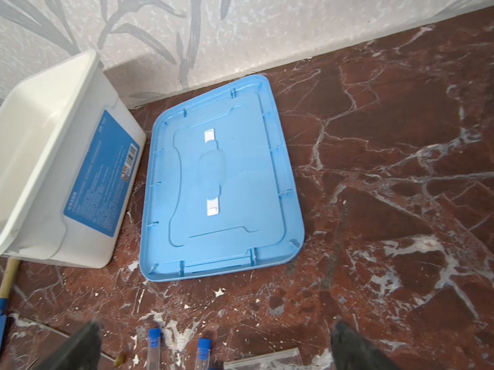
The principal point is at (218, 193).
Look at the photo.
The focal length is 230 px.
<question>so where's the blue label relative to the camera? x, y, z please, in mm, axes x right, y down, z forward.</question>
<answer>(-185, -6, 370)</answer>
